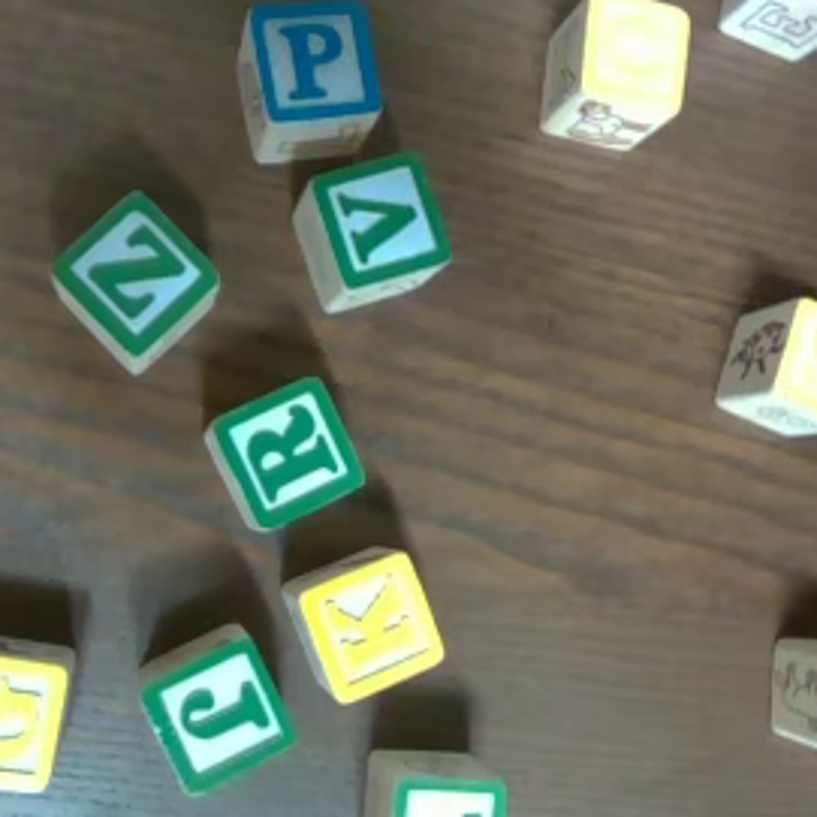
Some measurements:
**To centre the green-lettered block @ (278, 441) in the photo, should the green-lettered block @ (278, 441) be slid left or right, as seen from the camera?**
right

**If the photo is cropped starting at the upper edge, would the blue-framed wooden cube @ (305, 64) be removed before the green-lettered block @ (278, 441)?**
yes

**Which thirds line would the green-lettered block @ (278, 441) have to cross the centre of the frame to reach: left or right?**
right

